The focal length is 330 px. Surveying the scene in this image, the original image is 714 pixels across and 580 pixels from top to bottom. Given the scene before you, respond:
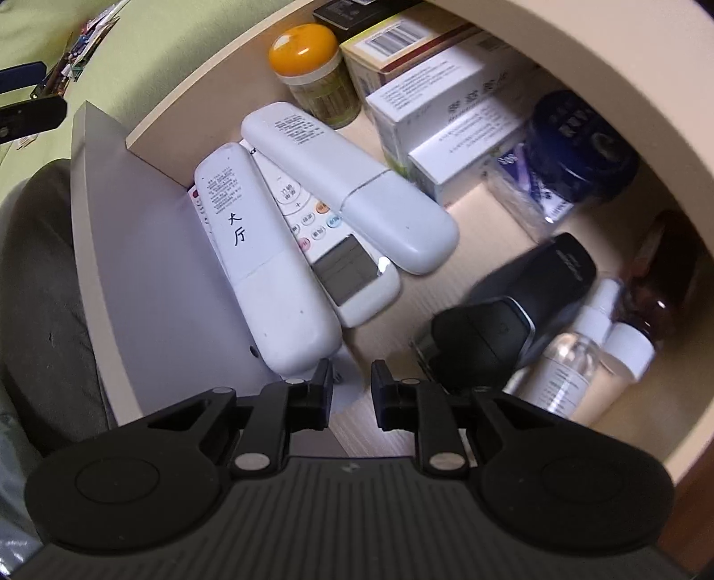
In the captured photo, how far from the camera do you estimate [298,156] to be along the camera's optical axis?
200mm

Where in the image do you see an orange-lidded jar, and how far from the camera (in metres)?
(308,49), 0.170 metres

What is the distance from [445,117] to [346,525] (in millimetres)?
192

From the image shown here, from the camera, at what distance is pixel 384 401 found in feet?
0.31

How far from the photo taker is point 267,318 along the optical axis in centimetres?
17.9

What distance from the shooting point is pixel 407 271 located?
0.618 feet

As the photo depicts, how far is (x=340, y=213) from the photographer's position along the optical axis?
0.20m

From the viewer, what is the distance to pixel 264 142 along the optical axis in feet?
0.69

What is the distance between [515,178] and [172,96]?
0.23 metres

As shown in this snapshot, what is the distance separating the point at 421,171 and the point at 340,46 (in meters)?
0.10

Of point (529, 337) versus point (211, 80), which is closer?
point (529, 337)

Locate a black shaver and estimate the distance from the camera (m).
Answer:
(504, 308), 0.141 m

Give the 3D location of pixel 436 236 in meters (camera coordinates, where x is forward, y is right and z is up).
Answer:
(0.178, 0.047, 0.025)

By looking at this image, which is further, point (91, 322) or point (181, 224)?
point (181, 224)

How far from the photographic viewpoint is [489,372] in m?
0.14

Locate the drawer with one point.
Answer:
[147, 268]

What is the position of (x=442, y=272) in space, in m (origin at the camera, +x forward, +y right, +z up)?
(0.200, 0.056, 0.006)

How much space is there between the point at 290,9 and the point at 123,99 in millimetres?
264

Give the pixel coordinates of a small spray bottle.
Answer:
(576,353)

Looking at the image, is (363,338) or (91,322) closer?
(91,322)

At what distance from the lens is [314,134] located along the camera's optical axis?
0.20 meters
